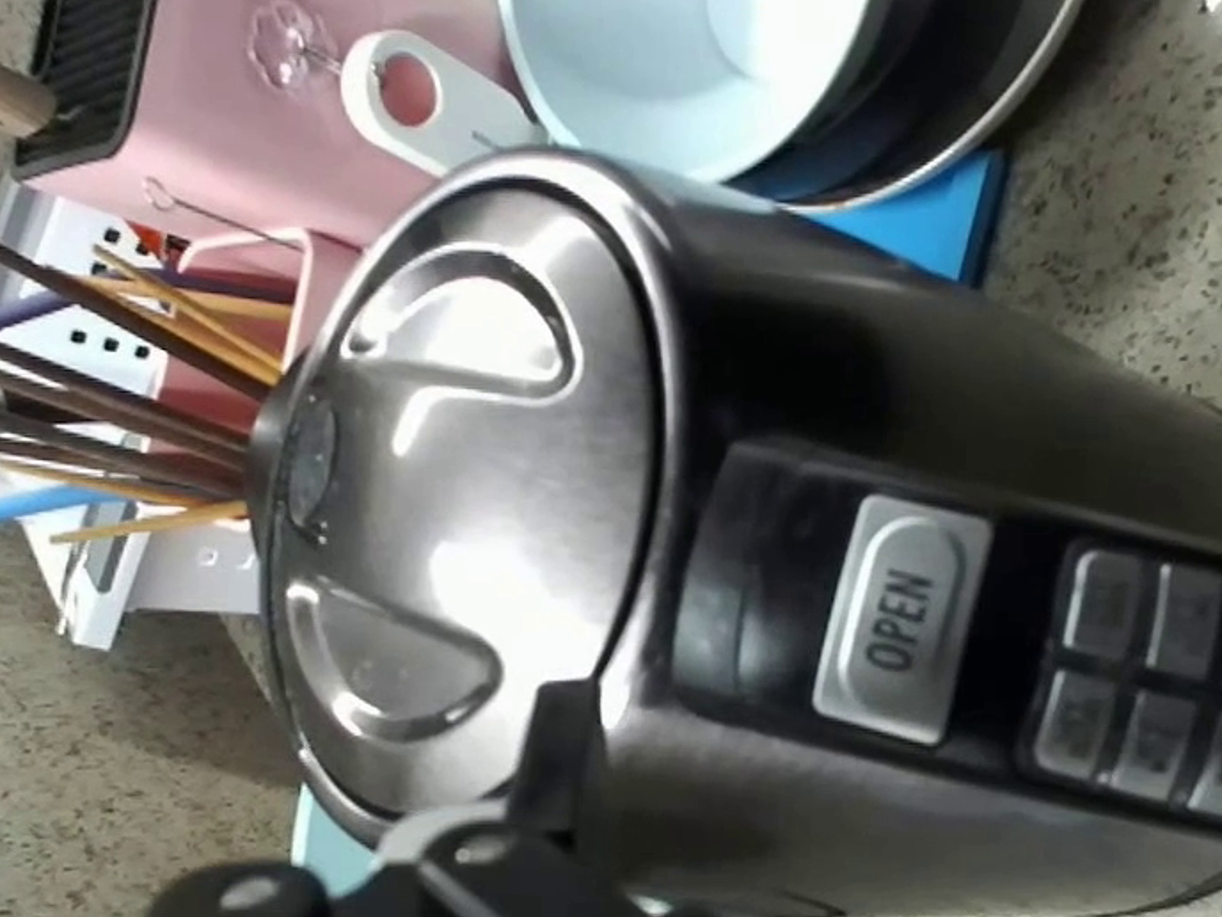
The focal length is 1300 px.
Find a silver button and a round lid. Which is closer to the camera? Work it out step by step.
Silver button: pixel (1109, 576), depth: about 16.2 cm
Round lid: pixel (462, 425), depth: about 20.0 cm
Comparison: 16.2 < 20.0
Answer: silver button
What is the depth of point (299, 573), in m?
0.23
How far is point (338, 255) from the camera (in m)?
0.42
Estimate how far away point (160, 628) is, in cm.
72.0
